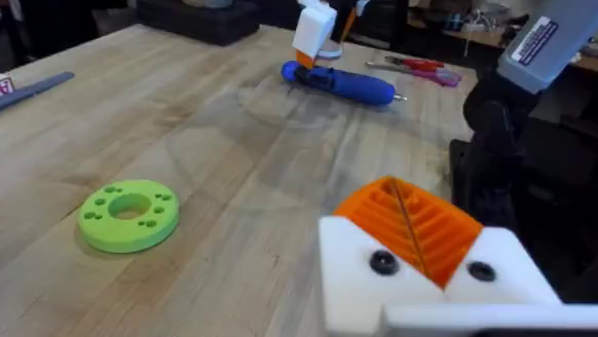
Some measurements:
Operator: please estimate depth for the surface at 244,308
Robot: 30.9 cm
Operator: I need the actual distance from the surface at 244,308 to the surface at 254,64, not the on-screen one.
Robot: 54.5 cm
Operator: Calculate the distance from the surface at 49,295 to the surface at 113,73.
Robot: 44.2 cm
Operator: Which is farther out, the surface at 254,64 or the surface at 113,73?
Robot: the surface at 254,64
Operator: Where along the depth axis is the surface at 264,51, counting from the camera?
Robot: 80.7 cm
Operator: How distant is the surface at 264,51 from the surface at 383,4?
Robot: 103.7 cm
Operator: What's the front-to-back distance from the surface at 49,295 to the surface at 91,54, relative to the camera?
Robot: 39.0 cm
